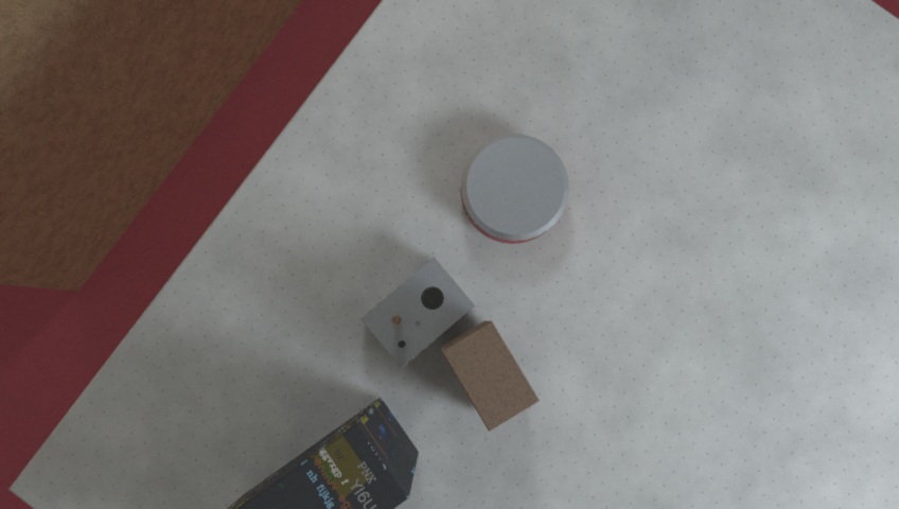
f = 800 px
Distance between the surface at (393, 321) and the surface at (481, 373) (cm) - 8 centimeters
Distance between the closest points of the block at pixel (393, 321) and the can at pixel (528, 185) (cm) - 4 centimeters
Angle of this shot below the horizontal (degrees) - 85 degrees
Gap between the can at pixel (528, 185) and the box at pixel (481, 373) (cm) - 7 centimeters
